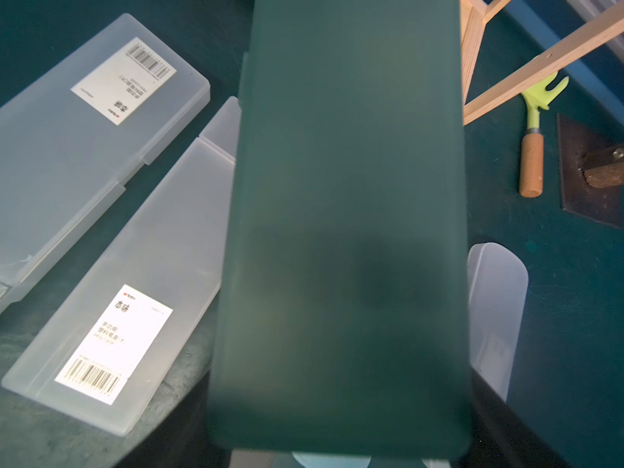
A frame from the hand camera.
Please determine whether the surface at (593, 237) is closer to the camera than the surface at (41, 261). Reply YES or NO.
NO
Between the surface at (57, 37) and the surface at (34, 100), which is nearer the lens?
The surface at (34, 100)
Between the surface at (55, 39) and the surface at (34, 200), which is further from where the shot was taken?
The surface at (55, 39)
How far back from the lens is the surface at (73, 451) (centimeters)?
18.0 cm
